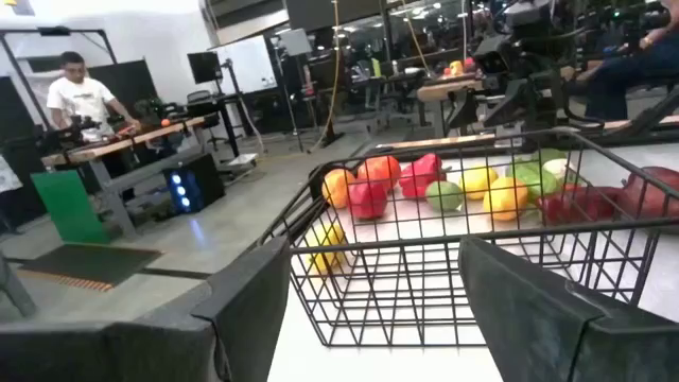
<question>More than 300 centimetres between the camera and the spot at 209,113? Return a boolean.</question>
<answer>true</answer>
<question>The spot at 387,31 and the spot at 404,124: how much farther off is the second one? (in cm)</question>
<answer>69 centimetres</answer>
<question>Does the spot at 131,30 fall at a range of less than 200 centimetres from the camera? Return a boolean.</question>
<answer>false</answer>
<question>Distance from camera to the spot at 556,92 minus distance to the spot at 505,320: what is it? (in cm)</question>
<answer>38 centimetres</answer>
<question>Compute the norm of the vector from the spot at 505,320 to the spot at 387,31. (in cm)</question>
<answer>435 centimetres</answer>
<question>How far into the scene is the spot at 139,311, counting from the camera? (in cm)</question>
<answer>189 centimetres</answer>
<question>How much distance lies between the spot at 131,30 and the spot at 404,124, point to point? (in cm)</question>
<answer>353 centimetres</answer>
